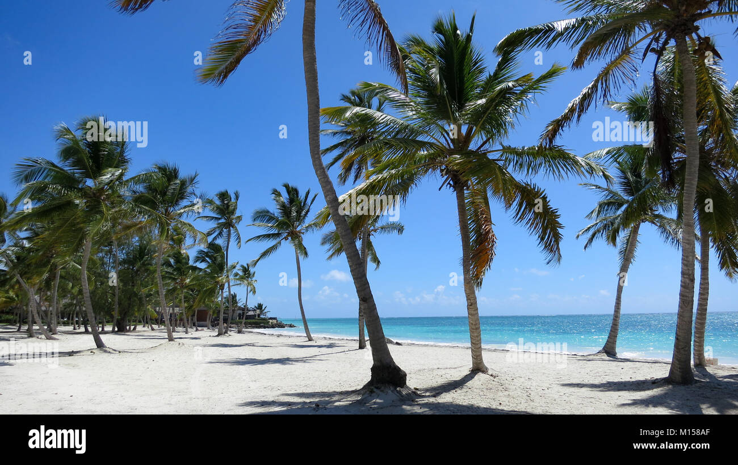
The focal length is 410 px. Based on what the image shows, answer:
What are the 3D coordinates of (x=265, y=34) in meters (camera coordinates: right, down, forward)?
(-1.96, -3.76, 7.77)

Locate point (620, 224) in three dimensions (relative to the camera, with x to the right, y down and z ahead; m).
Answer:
(10.33, -0.32, 16.89)

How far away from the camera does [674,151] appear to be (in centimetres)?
949

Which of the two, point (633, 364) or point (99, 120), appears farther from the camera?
point (99, 120)

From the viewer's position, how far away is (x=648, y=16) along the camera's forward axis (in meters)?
7.22

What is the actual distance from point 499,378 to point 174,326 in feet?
172

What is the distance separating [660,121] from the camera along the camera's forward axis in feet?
28.4

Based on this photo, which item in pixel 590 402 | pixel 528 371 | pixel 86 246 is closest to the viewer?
pixel 590 402

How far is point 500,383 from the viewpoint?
8.85m

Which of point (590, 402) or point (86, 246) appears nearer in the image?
point (590, 402)

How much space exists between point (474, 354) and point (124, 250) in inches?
1464

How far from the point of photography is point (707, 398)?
23.6ft

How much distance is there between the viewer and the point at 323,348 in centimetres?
2197

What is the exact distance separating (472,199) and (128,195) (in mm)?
14642

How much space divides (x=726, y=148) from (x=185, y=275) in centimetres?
3796

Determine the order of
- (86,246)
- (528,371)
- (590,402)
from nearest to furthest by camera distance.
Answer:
(590,402), (528,371), (86,246)

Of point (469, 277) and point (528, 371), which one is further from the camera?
point (528, 371)

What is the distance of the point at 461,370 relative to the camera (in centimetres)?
1055

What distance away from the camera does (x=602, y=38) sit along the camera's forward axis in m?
7.90

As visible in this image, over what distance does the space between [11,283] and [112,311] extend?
1023 centimetres

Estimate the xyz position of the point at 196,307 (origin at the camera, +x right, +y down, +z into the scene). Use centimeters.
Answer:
(-1868, 813, 4438)

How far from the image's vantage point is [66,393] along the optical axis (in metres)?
8.19
